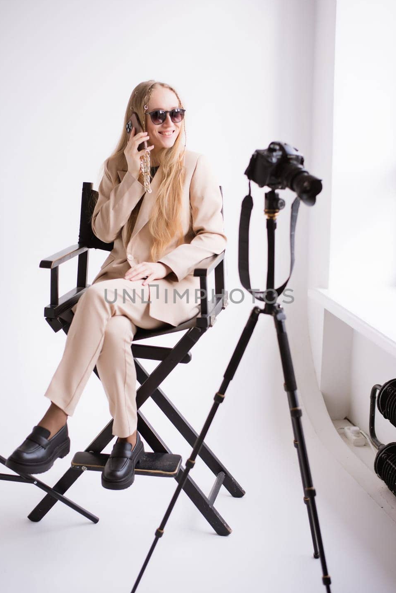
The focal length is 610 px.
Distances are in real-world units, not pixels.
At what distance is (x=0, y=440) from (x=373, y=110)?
231cm

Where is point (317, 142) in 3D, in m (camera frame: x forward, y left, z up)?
(3.04, -0.60, 0.77)

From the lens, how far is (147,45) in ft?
9.65

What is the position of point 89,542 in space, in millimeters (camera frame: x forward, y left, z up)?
(2158, 383, -869)

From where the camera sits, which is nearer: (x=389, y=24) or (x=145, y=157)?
(x=145, y=157)

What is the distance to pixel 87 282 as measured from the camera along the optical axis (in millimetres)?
2771

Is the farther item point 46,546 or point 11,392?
point 11,392

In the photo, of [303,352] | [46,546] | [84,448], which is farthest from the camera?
[303,352]

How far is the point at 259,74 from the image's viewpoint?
3048mm

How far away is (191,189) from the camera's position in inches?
89.7

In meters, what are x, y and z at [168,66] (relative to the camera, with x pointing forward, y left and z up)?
(2.97, 0.14, 1.13)

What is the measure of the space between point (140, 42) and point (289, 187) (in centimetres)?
176

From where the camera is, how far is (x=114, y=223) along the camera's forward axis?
2272 millimetres

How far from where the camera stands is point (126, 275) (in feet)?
6.96

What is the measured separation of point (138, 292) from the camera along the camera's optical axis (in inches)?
81.9

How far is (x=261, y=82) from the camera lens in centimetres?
306

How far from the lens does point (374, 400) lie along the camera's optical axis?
8.35ft

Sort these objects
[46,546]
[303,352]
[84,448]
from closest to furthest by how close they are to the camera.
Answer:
[46,546]
[84,448]
[303,352]

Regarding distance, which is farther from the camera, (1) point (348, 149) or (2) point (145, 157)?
(1) point (348, 149)

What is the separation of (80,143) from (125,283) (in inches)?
47.1

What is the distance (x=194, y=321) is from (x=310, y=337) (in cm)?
130

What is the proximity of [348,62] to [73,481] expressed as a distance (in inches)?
85.3

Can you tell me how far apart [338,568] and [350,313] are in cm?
102
